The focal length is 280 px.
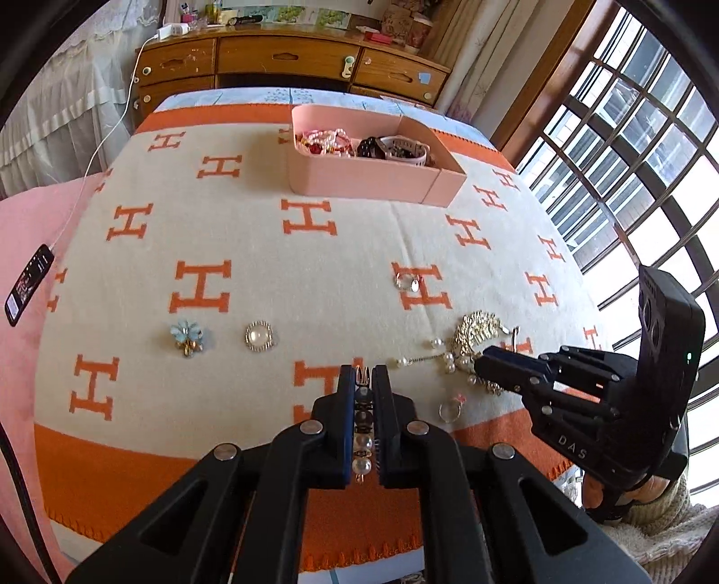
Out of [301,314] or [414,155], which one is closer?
[301,314]

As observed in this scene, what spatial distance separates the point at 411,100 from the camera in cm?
83.0

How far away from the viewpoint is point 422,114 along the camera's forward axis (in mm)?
448

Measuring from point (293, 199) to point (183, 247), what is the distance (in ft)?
0.354

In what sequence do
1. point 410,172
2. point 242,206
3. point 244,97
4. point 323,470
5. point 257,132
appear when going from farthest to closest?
point 244,97 > point 257,132 > point 410,172 > point 242,206 > point 323,470

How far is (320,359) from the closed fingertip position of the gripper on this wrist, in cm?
5.2

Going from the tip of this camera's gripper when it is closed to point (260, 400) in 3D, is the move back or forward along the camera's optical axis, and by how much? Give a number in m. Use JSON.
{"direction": "forward", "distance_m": 0.023}

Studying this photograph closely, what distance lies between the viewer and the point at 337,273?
21.0 centimetres

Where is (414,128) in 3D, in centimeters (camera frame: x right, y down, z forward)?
(7.4, -23.3, 30.5)

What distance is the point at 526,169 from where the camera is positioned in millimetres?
817

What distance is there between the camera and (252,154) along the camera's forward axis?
25.7 cm

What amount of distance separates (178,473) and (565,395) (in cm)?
23.8

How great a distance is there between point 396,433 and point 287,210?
0.678 feet

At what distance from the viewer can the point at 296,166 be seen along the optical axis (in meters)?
0.217

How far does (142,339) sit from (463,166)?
17.49 inches

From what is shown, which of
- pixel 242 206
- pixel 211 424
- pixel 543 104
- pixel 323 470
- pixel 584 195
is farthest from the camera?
pixel 584 195

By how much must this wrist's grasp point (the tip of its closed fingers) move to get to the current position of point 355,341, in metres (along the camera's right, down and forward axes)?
(-0.002, -0.010, 0.057)

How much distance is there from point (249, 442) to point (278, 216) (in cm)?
17.8

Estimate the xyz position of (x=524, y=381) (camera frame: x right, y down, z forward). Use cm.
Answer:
(10.9, 5.0, 15.3)

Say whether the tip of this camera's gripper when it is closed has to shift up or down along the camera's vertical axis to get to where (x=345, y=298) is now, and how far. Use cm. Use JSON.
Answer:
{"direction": "up", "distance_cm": 4.0}

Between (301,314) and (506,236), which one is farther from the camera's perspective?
(506,236)

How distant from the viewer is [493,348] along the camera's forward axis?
190mm

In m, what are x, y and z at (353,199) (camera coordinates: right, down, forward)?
(-0.004, -0.103, 0.256)

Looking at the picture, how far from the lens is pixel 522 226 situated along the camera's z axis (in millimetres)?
331

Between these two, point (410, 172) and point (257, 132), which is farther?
point (257, 132)

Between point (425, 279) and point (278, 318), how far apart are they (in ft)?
0.410

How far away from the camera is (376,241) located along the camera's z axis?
0.236 m
